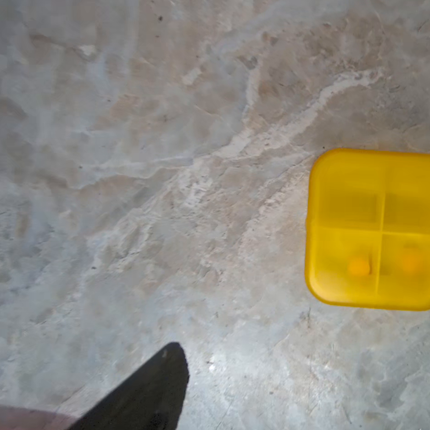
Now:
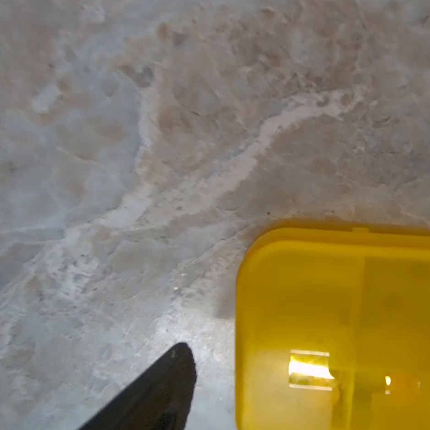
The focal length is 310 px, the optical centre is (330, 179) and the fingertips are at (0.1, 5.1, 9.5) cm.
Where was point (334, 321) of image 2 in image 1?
[368, 207]
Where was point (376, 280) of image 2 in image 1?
[394, 177]
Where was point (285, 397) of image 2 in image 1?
[337, 259]
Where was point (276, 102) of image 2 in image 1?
[330, 77]
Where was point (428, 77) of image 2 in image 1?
[422, 62]
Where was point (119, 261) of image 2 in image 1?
[226, 180]
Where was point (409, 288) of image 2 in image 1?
[414, 181]
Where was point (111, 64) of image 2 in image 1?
[233, 55]
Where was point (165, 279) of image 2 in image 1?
[255, 193]
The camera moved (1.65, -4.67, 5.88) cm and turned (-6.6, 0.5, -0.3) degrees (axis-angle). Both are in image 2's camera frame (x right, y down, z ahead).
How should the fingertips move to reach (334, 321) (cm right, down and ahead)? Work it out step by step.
Same point in image 1: (368, 207)
Lens distortion: small
With the camera's turn undone = (368, 207) rotated by (6.6, -0.5, 0.3) degrees = (365, 171)
Parallax in y = 171 - 321 = -150 px
Pixels from centre = 171 - 179 = -8 px
Depth = (focal length × move down - pixels from centre × move ahead) / parallax = (310 × (-4.67) - (-8) × 5.88) / (-150) = (-1447.7 - (-47.04)) / (-150) = -1400.66 / (-150) = 9.3 cm
Right of the camera ≈ 0.1 cm
Down from the camera ≈ 4.0 cm
From the fingertips = (right, down, depth) - fingertips = (0.1, 4.0, 9.3) - (0.1, 5.1, 9.5) = (0.0, -1.1, -0.2) cm
Is that point where the fingertips would close? maybe
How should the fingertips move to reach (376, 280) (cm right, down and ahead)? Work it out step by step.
Same point in image 1: (394, 177)
Lens distortion: small
With the camera's turn undone = (394, 177) rotated by (6.6, -0.5, 0.3) degrees = (392, 141)
Parallax in y = 141 - 280 = -139 px
Pixels from centre = 141 - 179 = -38 px
Depth = (focal length × move down - pixels from centre × move ahead) / parallax = (310 × (-4.67) - (-38) × 5.88) / (-139) = (-1447.7 - (-223.44)) / (-139) = -1224.26 / (-139) = 8.8 cm
Right of the camera ≈ 1.3 cm
Down from the camera ≈ 2.7 cm
From the fingertips = (right, down, depth) - fingertips = (1.3, 2.7, 8.8) - (0.1, 5.1, 9.5) = (1.2, -2.4, -0.7) cm
Is that point where the fingertips would close? no
